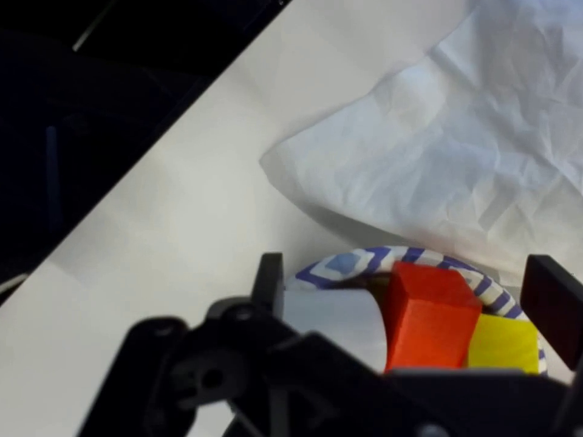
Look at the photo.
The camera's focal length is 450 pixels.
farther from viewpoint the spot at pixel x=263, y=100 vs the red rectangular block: The spot at pixel x=263, y=100.
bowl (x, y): x=497, y=294
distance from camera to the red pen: No red pen visible.
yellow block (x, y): x=505, y=342
